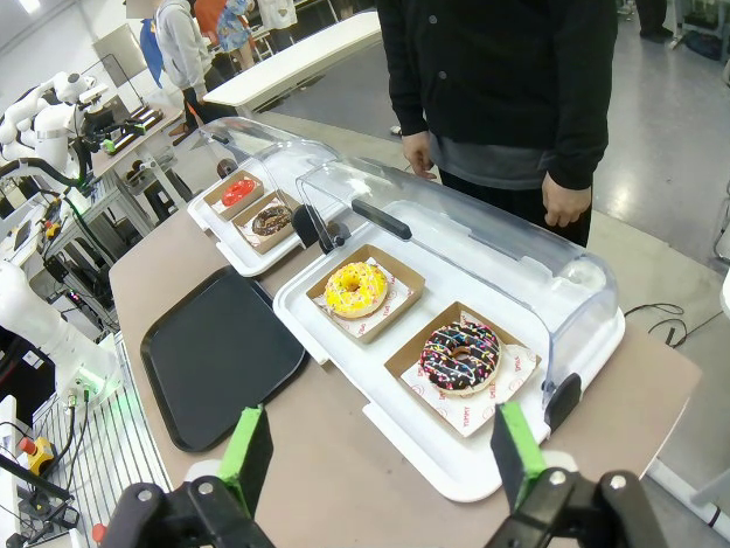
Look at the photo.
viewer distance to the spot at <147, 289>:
88 cm
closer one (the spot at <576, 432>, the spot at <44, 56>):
The spot at <576, 432>
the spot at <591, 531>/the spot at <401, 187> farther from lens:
The spot at <401, 187>
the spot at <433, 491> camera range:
41 cm
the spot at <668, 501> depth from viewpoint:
82 cm
